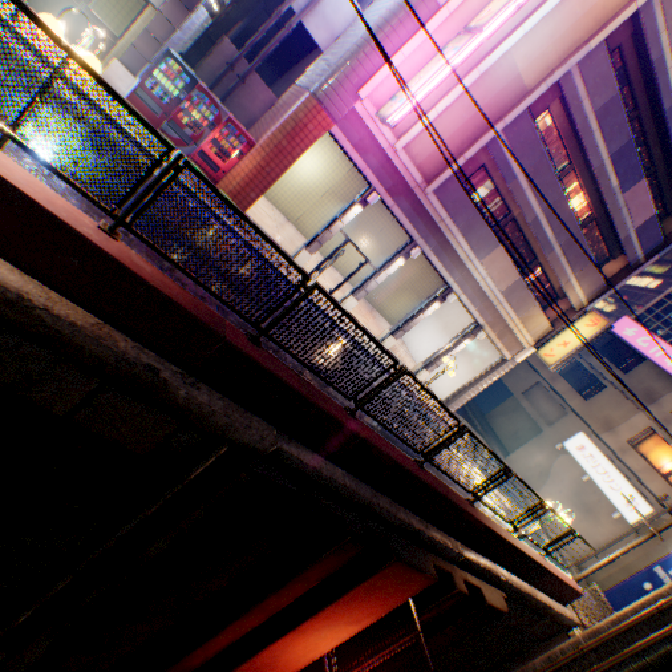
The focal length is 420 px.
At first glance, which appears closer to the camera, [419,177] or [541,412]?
[419,177]

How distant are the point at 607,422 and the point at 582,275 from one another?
1218 centimetres

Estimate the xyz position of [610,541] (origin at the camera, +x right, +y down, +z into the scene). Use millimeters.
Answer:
(15026, 11214, 21666)

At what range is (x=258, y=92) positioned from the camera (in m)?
17.9

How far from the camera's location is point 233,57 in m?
17.2

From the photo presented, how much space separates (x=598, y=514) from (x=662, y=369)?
10070 mm

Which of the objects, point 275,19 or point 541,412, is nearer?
point 275,19

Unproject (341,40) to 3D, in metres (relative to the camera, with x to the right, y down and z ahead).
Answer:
(0.31, -11.01, 16.38)

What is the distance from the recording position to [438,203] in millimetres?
16178

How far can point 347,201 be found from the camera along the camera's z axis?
23.3 metres

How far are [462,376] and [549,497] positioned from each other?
35.1ft

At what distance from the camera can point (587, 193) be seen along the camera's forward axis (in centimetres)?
1851

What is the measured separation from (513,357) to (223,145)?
641 inches

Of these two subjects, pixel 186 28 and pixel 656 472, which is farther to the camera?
pixel 656 472

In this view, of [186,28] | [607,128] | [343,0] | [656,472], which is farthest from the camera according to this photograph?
[656,472]

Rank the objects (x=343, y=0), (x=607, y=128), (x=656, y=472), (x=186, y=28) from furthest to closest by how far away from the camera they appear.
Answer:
(x=656, y=472)
(x=343, y=0)
(x=607, y=128)
(x=186, y=28)

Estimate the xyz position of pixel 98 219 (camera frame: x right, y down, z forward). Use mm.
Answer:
(-4181, -2054, 8030)

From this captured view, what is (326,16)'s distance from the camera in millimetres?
16946

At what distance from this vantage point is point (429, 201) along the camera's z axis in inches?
633

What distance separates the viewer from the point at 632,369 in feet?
87.4

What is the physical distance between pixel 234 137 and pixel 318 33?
619 centimetres

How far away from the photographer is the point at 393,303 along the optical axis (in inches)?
1069

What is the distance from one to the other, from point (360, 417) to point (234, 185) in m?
9.04
